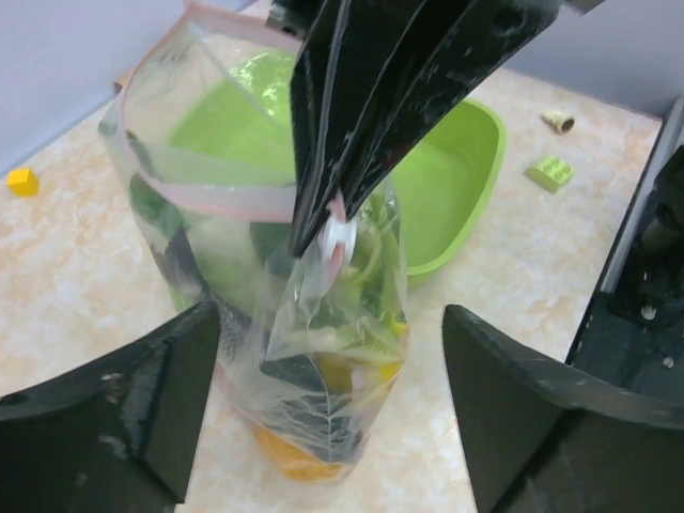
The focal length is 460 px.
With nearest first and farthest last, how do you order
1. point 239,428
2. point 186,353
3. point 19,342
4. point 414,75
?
point 186,353, point 414,75, point 239,428, point 19,342

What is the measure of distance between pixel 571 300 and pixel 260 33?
433 mm

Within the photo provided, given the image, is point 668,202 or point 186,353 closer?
point 186,353

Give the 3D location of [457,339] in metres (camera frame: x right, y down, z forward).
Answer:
(0.031, 0.022, 0.125)

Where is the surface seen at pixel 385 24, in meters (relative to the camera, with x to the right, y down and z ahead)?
(0.012, -0.063, 0.126)

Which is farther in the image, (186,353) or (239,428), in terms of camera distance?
(239,428)

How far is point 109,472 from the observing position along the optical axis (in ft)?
0.244

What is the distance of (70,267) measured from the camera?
51.8 cm

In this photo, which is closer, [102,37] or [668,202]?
[668,202]

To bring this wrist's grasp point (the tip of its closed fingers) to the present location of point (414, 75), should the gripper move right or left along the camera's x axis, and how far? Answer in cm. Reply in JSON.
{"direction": "right", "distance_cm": 2.6}

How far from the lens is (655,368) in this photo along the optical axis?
17.60 inches

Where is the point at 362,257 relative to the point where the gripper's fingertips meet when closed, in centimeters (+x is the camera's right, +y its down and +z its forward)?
(1.4, -1.9, 5.3)

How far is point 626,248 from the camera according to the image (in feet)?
1.734

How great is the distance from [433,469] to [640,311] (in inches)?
10.62

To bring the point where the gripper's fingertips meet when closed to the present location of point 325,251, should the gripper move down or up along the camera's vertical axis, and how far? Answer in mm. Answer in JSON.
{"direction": "up", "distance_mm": 21}

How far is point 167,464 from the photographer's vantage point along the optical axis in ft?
0.335

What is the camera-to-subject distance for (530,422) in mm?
80

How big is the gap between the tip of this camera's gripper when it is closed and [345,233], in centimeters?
3.6

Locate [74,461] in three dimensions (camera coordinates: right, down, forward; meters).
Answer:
(-0.038, 0.029, 0.064)

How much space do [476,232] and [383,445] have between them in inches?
10.48

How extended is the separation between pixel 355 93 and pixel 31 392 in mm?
114

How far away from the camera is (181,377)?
0.356 ft

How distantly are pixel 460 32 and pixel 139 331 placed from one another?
0.447 meters

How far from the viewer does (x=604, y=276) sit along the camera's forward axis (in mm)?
515

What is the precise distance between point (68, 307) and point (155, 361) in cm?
47.3

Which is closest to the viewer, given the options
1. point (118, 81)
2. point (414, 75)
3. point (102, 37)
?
point (414, 75)

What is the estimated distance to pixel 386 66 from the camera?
134mm
